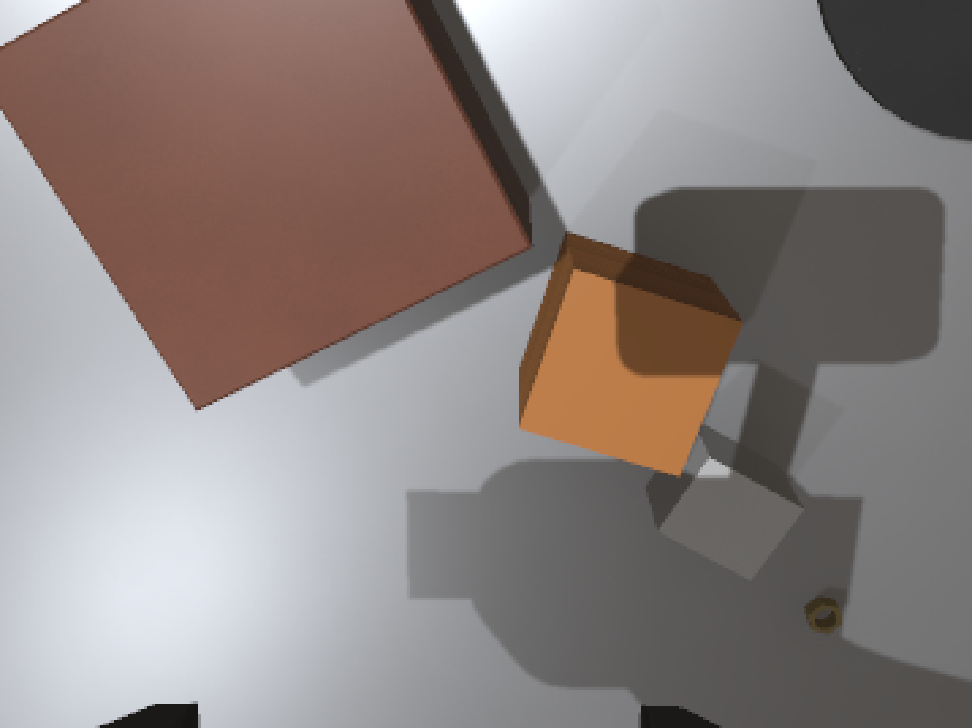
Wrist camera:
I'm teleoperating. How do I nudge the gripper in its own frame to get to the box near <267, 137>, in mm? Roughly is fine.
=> 36 mm to the left, 68 mm up, 94 mm forward
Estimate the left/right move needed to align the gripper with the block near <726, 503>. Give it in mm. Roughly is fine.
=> 71 mm to the right
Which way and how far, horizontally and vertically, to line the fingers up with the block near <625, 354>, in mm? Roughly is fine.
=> 41 mm to the right, 15 mm up
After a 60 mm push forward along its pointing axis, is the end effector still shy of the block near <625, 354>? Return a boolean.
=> true
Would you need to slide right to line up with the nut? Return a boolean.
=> true
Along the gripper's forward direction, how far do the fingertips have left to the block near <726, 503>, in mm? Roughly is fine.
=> 124 mm
